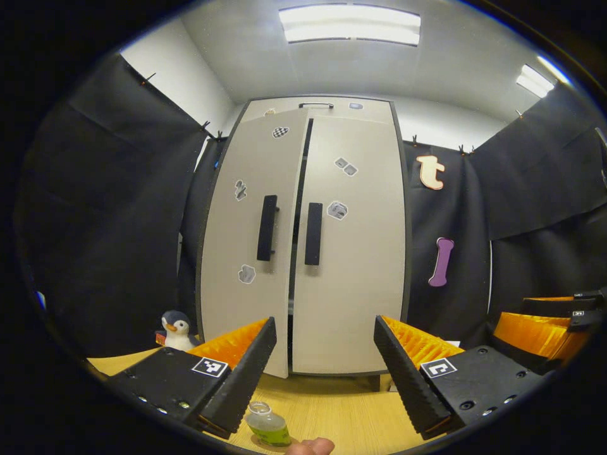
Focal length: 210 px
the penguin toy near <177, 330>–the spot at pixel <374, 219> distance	65 cm
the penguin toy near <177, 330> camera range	45 cm
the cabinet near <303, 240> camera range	41 cm
